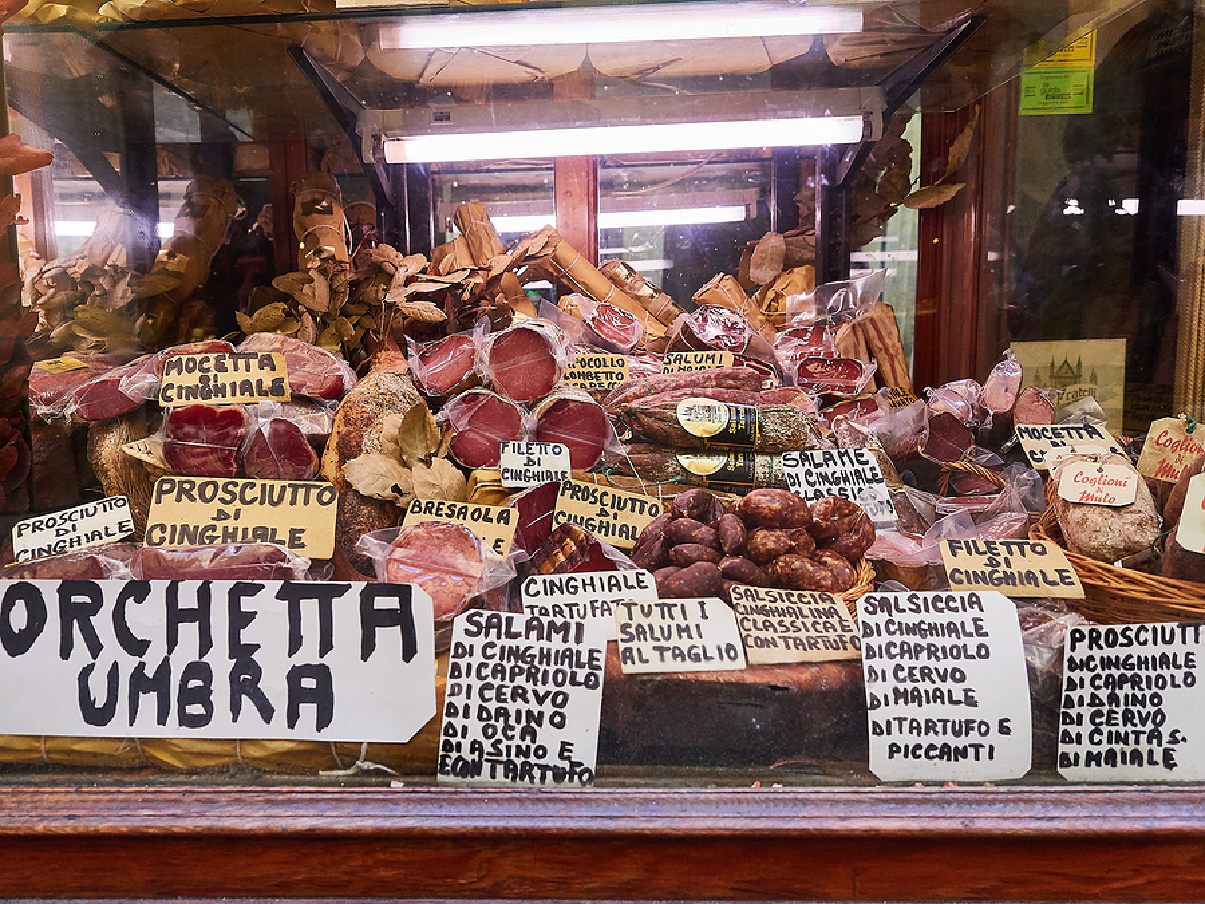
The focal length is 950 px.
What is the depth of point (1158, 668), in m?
0.828
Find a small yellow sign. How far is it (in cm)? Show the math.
Pixel: (243, 513)
Edge pixels: (150, 510), (334, 517)
Apparent size = √((334 − 150)² + (517 − 510)²) = 184 px
Actual size ≈ 18.5 cm
Depth = focal length × actual size / apparent size = 950 × 18.5 / 184 = 95.5 cm
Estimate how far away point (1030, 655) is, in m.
0.838
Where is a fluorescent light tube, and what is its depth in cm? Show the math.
Pixel: (625, 141)
Edge pixels: (384, 149), (862, 125)
Apparent size = √((862 − 384)² + (149 − 125)²) = 479 px
Actual size ≈ 71.6 cm
Depth = focal length × actual size / apparent size = 950 × 71.6 / 479 = 142.0 cm
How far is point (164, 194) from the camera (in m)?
1.355
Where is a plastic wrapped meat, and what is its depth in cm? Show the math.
Pixel: (305, 366)
Edge pixels: (248, 336), (350, 389)
Apparent size = √((350 − 248)² + (389 − 336)²) = 115 px
Actual size ≈ 13.7 cm
Depth = focal length × actual size / apparent size = 950 × 13.7 / 115 = 113.2 cm
